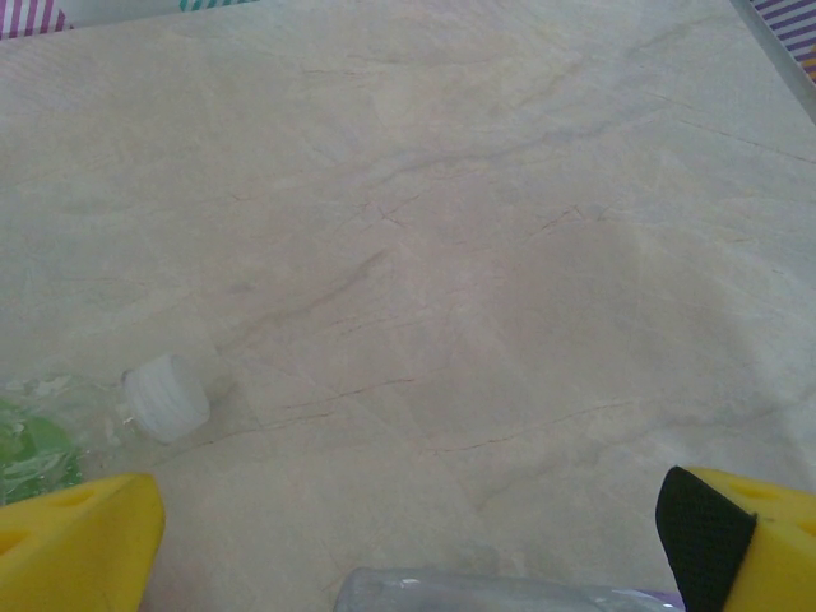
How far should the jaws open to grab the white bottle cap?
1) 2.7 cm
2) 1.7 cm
1
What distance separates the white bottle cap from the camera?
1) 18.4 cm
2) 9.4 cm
1
